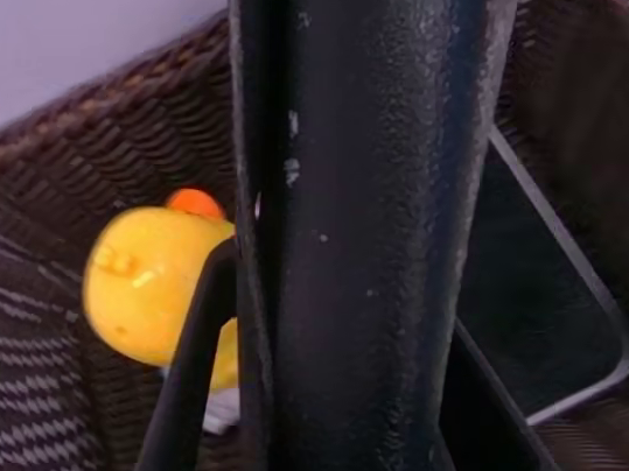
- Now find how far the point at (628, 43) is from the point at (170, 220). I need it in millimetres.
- 147mm
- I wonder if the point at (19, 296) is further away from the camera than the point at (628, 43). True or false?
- true
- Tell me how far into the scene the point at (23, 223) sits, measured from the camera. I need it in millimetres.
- 313mm
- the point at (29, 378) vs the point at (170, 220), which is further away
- the point at (29, 378)
